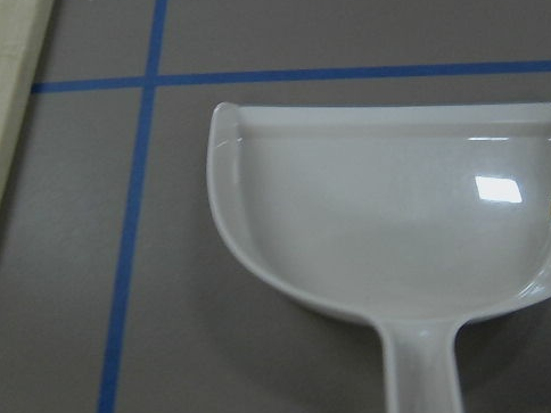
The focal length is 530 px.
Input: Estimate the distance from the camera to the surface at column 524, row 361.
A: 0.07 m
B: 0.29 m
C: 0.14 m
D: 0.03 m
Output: B
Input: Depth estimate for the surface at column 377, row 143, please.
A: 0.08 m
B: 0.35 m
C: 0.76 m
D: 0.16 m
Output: B
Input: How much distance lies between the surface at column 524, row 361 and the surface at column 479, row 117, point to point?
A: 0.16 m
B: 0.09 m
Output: A
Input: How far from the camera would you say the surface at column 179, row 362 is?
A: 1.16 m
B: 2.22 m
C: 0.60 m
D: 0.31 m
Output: D
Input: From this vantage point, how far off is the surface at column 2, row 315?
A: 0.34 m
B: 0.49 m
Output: A
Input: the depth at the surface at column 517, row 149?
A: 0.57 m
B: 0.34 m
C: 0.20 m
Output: B
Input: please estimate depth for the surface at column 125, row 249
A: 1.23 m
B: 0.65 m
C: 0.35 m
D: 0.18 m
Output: C
